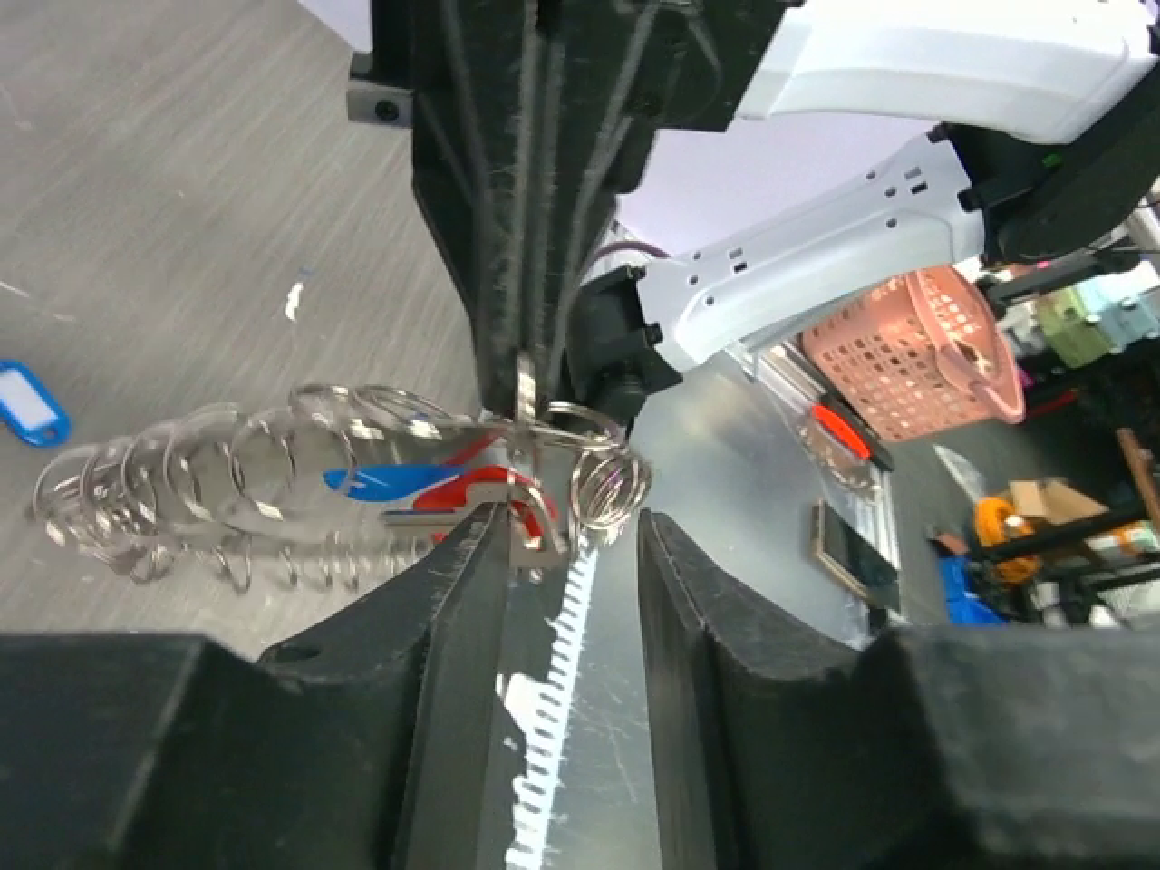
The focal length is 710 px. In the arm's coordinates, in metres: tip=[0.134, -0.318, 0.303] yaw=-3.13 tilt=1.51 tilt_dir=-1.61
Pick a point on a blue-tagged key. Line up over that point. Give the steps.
Blue-tagged key: at (38, 421)
Spot straight below the gripper: (206, 745)
Offset right in the image ~ -0.119 m
Offset up in the image ~ 0.130 m
Image right, in the arm's axes = (cos(yaw), sin(yaw)) = (cos(-3.13), sin(-3.13)) = (-1.000, -0.012)
Image up, in the arm's axes = (-sin(yaw), cos(yaw)) = (0.012, -1.000)
Move = offset right * image right + offset up * image up = -0.119 * (-1.000, -0.012) + 0.130 * (0.012, -1.000) = (0.121, -0.129) m
Goal = tip + move = (0.134, -0.318) + (0.121, -0.129) = (0.255, -0.447) m
Distance to move = sqrt(0.121**2 + (-0.129)**2) = 0.177 m
Lined up before moving (within 0.02 m)? 0.177 >= 0.02, so no
